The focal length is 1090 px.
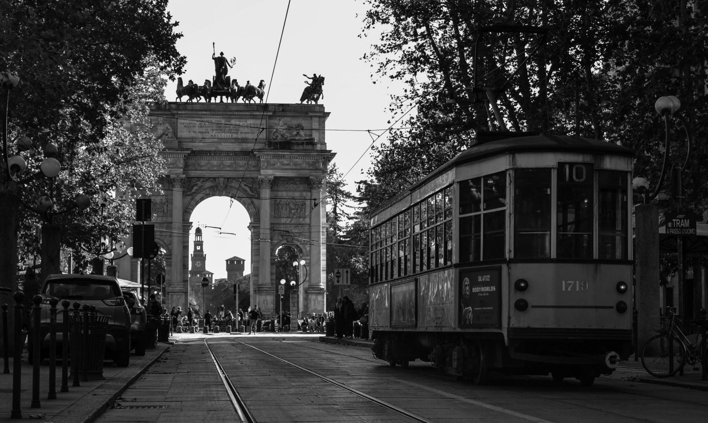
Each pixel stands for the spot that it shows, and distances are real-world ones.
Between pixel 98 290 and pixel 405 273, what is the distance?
210 inches

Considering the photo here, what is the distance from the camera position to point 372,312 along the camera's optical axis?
23.0 meters

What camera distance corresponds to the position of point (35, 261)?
3541 centimetres

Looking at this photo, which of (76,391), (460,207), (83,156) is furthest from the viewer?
(83,156)

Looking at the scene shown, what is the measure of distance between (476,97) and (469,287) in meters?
14.9

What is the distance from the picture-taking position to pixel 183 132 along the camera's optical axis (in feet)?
230

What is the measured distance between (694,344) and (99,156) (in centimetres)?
2262

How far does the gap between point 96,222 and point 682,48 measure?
20581 mm

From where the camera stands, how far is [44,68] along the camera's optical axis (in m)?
20.5

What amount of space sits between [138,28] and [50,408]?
16.1 meters

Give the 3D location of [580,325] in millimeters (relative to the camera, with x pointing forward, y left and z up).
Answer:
(13797, -2856, -1440)

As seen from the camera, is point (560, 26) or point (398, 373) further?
point (560, 26)

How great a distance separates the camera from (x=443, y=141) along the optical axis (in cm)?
3403

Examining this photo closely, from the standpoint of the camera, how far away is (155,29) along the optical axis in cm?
2562

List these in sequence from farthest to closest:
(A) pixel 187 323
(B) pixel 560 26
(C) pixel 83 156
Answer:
(A) pixel 187 323, (C) pixel 83 156, (B) pixel 560 26

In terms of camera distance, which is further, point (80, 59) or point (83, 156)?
point (83, 156)

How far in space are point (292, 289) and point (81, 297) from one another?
52.4 meters

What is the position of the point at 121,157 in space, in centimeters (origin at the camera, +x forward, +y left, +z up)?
(3984, 847, 197)

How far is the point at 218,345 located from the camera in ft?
121

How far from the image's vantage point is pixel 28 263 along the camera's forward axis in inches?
1870

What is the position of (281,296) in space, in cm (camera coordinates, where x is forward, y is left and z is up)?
(7069, 470, -551)

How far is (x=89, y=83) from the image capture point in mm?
24469

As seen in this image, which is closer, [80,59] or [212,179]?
[80,59]
